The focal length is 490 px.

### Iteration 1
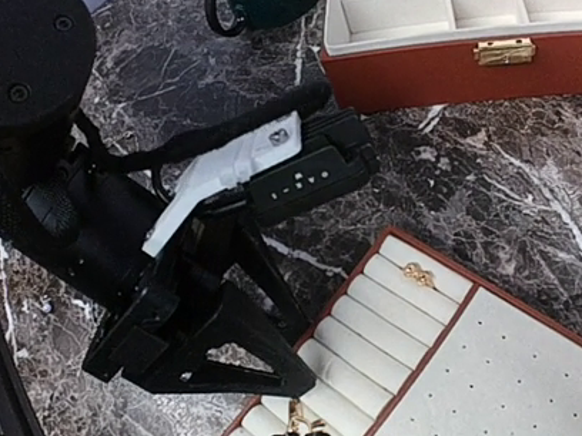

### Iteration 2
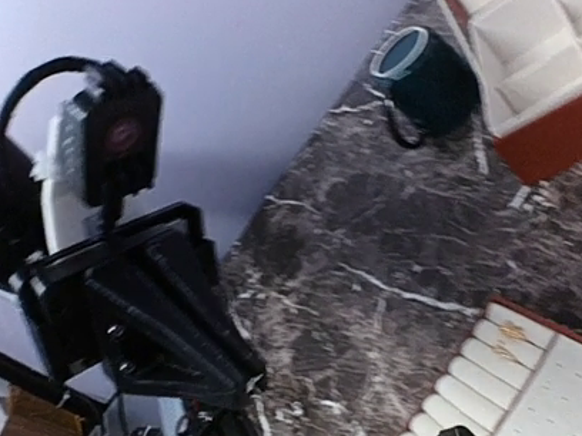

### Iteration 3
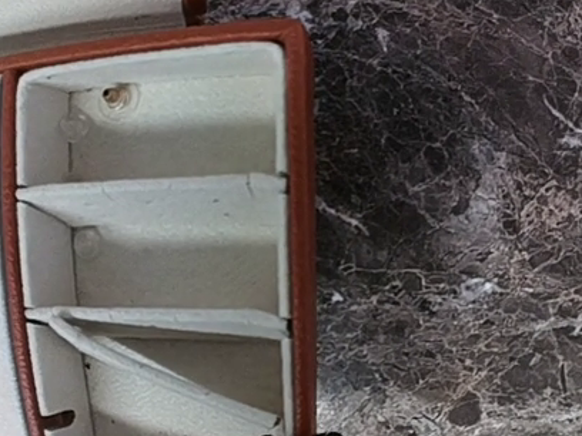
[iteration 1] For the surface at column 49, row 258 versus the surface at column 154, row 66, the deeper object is the surface at column 154, row 66.
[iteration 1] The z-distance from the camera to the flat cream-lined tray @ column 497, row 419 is 8 in.
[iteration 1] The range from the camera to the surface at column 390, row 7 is 14 in.
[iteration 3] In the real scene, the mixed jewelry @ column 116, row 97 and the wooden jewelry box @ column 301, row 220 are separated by 2 in, point to point.
